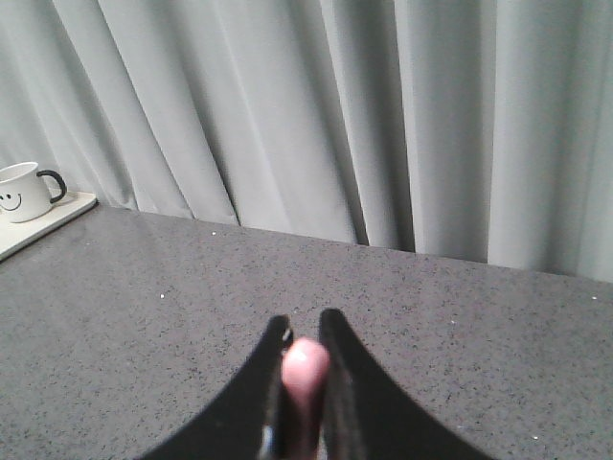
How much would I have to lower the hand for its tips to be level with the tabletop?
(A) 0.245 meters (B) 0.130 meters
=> (A) 0.245 meters
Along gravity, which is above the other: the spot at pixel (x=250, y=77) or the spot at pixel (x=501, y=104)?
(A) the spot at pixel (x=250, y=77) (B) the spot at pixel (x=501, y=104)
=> (A) the spot at pixel (x=250, y=77)
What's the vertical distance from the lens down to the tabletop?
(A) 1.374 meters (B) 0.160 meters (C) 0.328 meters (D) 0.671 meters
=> (C) 0.328 meters
